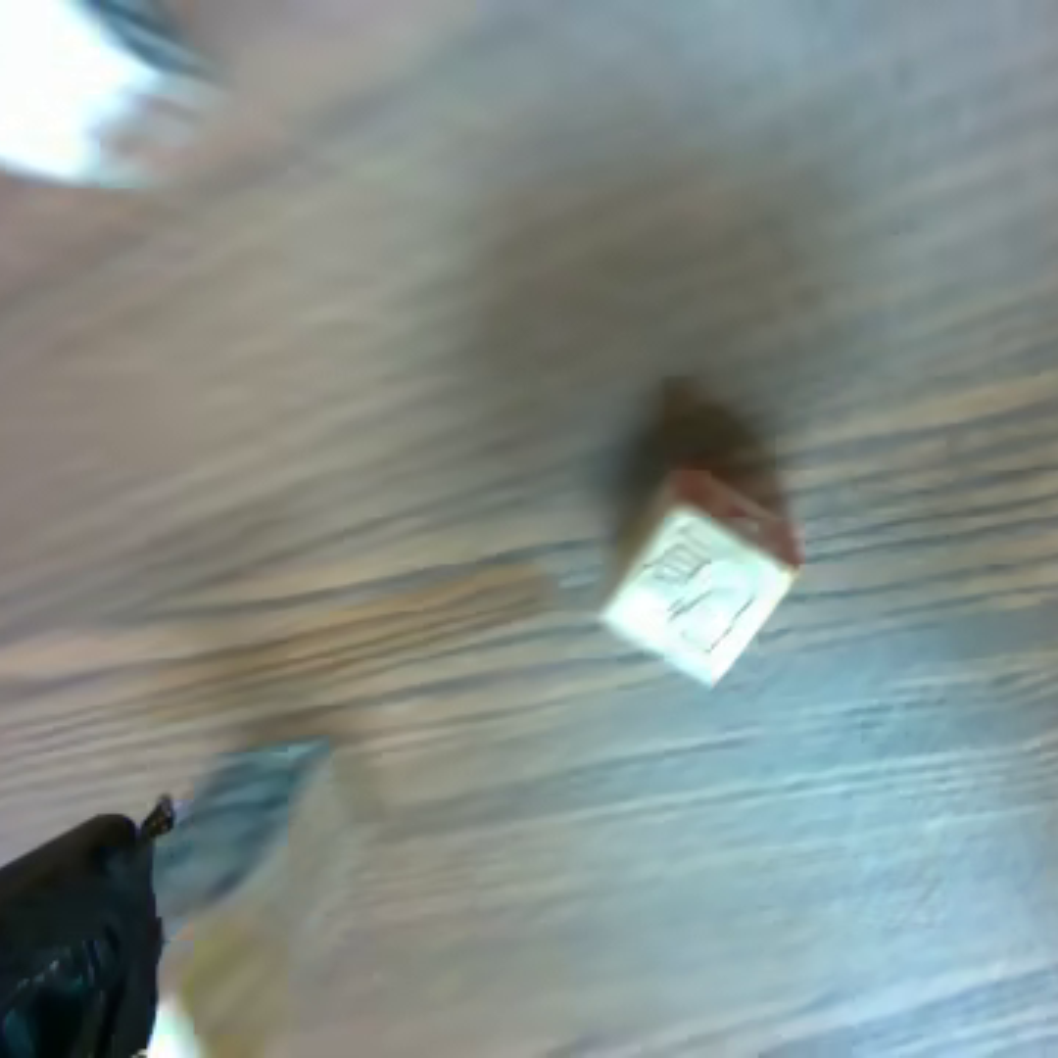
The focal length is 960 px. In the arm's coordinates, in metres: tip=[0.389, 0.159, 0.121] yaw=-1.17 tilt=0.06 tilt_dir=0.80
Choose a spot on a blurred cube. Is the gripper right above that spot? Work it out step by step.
Blurred cube: at (703, 589)
Where the gripper would land: (670, 512)
Gap right in the picture: about 0.007 m
Gap up in the picture: about -0.016 m
Picture right, in the arm's axes = (cos(yaw), sin(yaw)) = (cos(-1.17), sin(-1.17)) = (0.390, -0.921)
Picture up, in the arm's axes = (-sin(yaw), cos(yaw)) = (0.921, 0.390)
Move = gap right * picture right + gap up * picture up = 0.007 * (0.390, -0.921) + (-0.016) * (0.921, 0.390) = (-0.012, -0.013) m
New position = tip + move = (0.389, 0.159) + (-0.012, -0.013) = (0.377, 0.146) m
Length of the move = sqrt((-0.012)^2 + (-0.013)^2) = 0.018 m
Lined up (within 0.02 m)? 0.018 < 0.02, so yes
